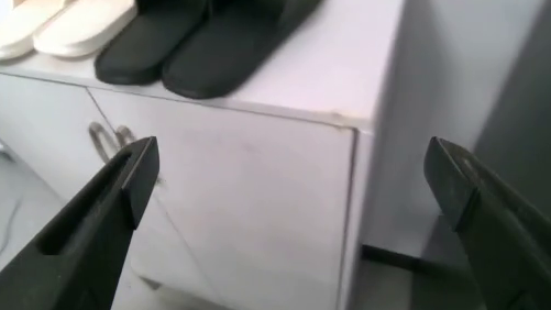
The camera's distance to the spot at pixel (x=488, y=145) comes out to 21 inches.
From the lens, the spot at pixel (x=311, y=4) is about 15 inches away.
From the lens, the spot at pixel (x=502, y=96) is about 21 inches away.
